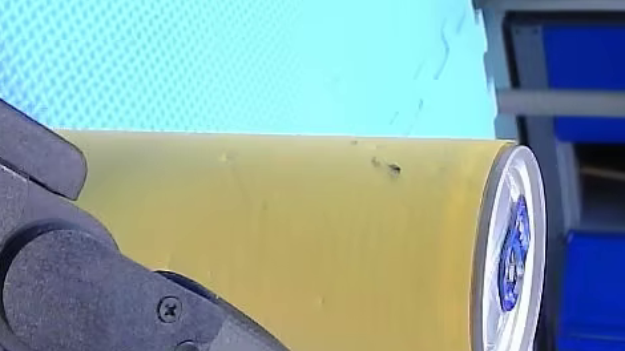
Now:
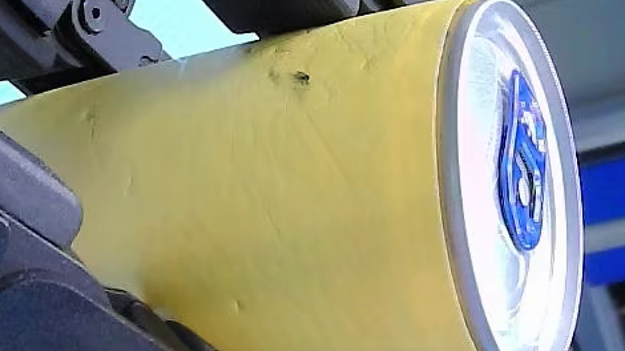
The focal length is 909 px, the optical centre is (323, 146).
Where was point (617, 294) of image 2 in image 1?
[580, 153]
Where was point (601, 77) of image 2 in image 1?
out of view
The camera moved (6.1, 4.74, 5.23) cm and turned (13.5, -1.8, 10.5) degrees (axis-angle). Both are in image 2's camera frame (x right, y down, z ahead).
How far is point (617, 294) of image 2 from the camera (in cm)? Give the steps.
In image 1: (580, 153)
Lens distortion: too large to triangulate
Depth ~ 341.3 cm
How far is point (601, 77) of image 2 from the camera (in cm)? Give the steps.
In image 1: out of view, so can't triangulate
Depth ~ 249.4 cm
